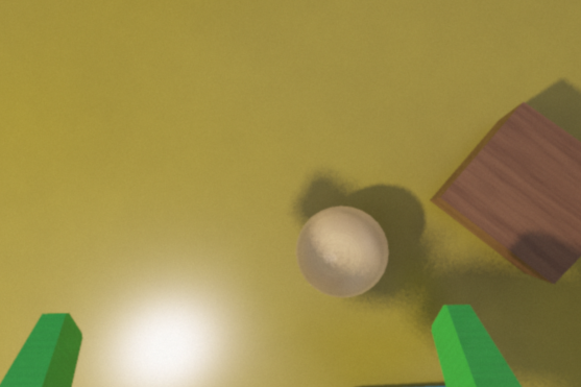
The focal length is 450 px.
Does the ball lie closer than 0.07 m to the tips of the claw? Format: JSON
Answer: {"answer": true}
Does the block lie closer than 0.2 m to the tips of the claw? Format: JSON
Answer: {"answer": true}
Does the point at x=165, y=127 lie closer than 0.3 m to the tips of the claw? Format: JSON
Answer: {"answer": true}
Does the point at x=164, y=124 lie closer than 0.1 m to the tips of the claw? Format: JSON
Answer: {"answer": false}
